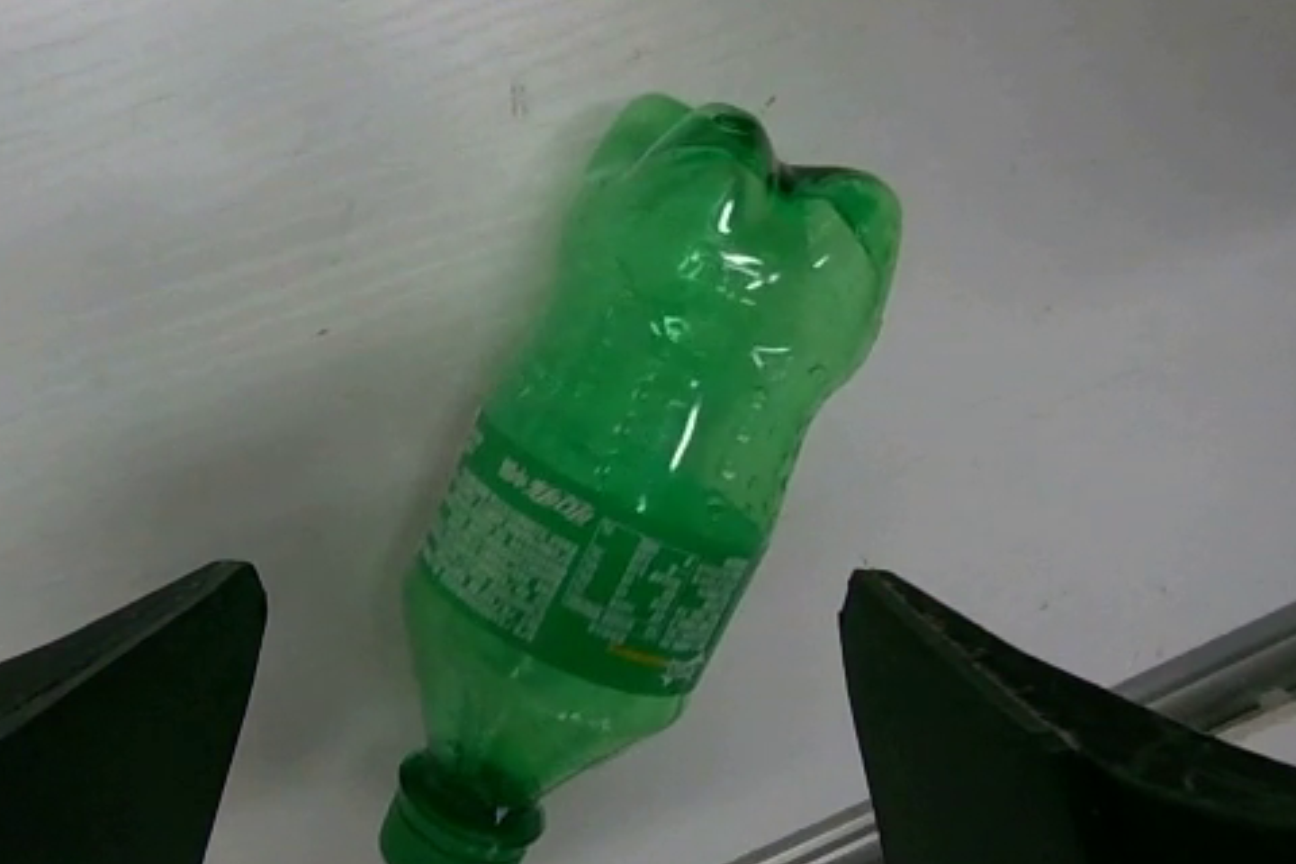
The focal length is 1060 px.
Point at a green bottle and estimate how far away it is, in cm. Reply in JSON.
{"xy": [589, 554], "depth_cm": 17.7}
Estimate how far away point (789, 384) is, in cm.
18.1
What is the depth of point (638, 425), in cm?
17.6
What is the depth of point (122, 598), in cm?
21.6
